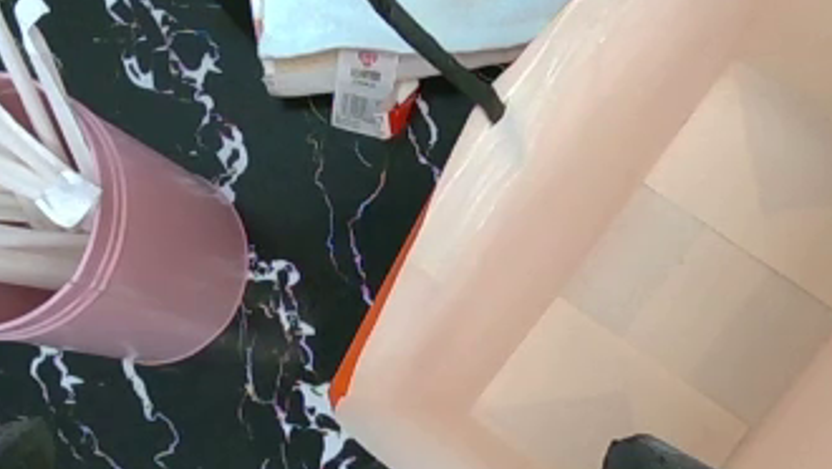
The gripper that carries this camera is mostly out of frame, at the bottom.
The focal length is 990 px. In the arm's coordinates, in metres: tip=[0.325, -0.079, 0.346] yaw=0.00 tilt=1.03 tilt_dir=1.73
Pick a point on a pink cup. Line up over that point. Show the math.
Pink cup: at (160, 283)
Spot straight below the gripper: (418, 456)
Error right in the picture ≈ -0.143 m
Error up in the picture ≈ 0.075 m
Picture right, in the arm's axes = (cos(yaw), sin(yaw)) = (cos(0.00), sin(0.00)) = (1.000, 0.000)
Picture up, in the arm's axes = (-sin(yaw), cos(yaw)) = (0.000, 1.000)
Move = error right × picture right + error up × picture up = -0.143 × (1.000, 0.000) + 0.075 × (0.000, 1.000) = (-0.143, 0.075) m
New position = tip + move = (0.325, -0.079) + (-0.143, 0.075) = (0.182, -0.004) m
Length of the move = √((-0.143)² + 0.075²) = 0.161 m
Lined up before the move (within 0.02 m)? 0.161 ≥ 0.02, so no
